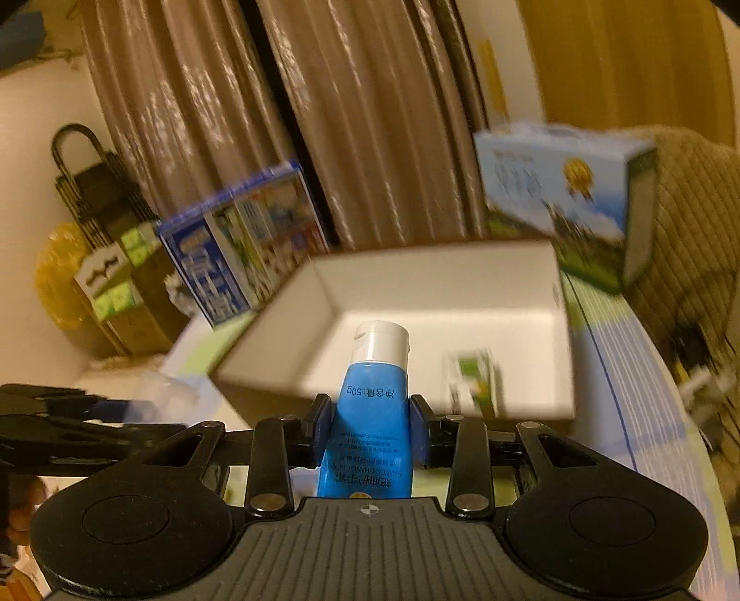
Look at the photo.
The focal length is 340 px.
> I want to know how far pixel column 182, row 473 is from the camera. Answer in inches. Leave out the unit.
2.4
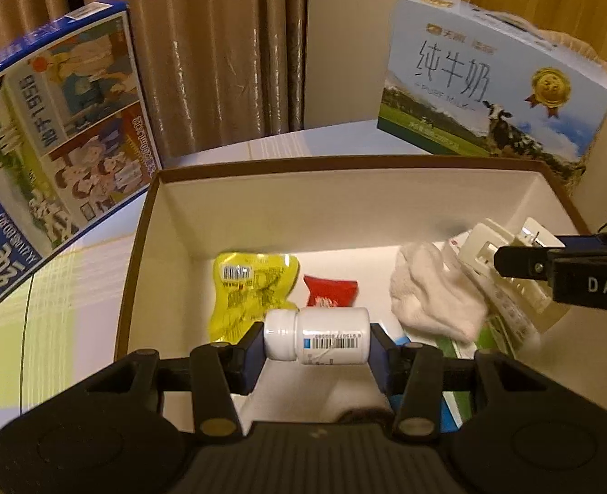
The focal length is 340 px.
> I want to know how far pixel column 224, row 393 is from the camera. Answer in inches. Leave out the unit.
2.9
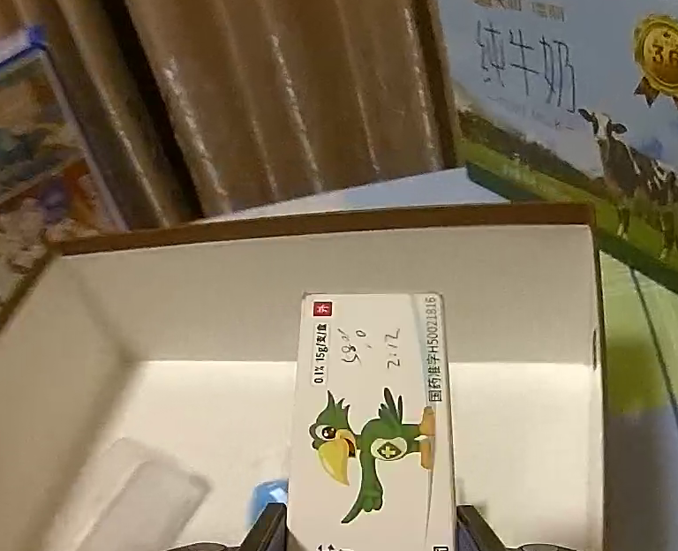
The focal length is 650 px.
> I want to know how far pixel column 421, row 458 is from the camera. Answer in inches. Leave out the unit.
5.3
